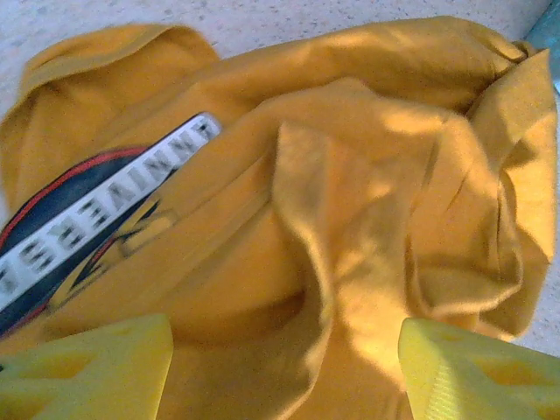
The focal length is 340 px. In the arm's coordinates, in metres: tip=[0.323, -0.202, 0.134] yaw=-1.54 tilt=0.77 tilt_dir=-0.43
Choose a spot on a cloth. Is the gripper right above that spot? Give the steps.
Cloth: at (370, 192)
Going straight down, the gripper lands at: (231, 314)
Gap right in the image ≈ 0.063 m
Gap up in the image ≈ 0.057 m
Image right, in the arm's axes = (cos(yaw), sin(yaw)) = (cos(-1.54), sin(-1.54)) = (0.031, -1.000)
Image up, in the arm's axes = (-sin(yaw), cos(yaw)) = (1.000, 0.031)
Move = gap right × image right + gap up × image up = 0.063 × (0.031, -1.000) + 0.057 × (1.000, 0.031) = (0.059, -0.061) m
New position = tip + move = (0.323, -0.202) + (0.059, -0.061) = (0.382, -0.263) m
Distance to move = √(0.059² + (-0.061)²) = 0.085 m
Lined up (within 0.02 m)? 0.085 ≥ 0.02, so no
